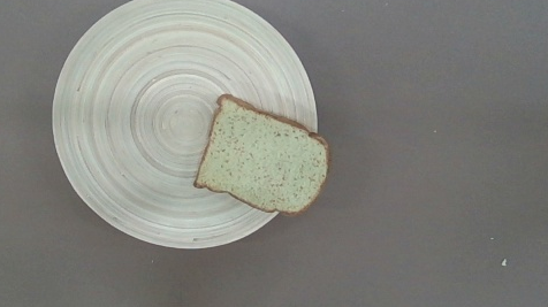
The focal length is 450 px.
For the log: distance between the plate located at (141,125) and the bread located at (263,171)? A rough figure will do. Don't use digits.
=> Fifteen centimetres.
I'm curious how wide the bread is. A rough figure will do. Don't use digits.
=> Fourteen centimetres.
